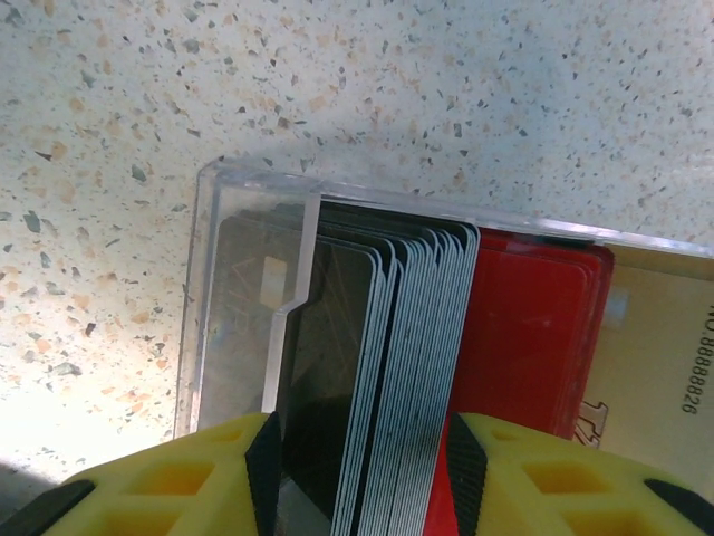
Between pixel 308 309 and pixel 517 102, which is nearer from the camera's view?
pixel 308 309

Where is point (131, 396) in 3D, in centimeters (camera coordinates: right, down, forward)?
(-6.3, 3.5, 12.1)

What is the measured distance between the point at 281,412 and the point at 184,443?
0.022 meters

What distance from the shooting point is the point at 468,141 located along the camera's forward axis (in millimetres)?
148

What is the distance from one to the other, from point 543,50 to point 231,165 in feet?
0.382

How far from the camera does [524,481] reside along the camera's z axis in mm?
62

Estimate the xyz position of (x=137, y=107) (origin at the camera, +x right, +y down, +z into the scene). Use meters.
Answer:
(-0.055, -0.041, 0.108)

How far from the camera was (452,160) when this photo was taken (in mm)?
147

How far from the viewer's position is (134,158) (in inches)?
4.32

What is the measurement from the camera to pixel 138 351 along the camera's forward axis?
0.119m

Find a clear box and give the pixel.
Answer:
(235, 303)

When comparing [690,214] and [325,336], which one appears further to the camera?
[690,214]

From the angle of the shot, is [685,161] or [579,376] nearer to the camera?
[579,376]

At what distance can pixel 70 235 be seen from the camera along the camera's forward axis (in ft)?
0.353

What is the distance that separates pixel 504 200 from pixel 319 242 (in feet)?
0.322

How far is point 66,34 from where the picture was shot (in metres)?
0.100

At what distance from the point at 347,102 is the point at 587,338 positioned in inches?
3.56

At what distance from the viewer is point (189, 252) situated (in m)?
0.119

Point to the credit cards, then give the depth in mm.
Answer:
(424, 336), 86 mm
